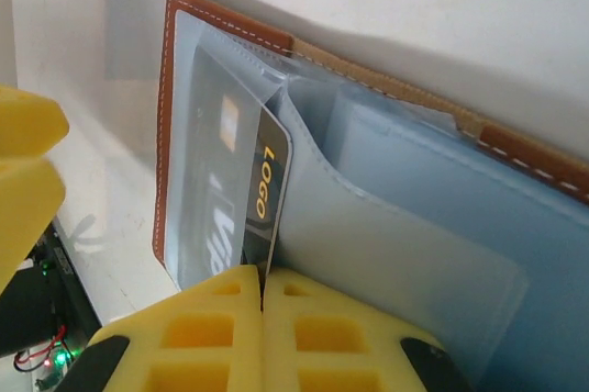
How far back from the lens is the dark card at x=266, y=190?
4 inches
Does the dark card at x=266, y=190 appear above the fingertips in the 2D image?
yes
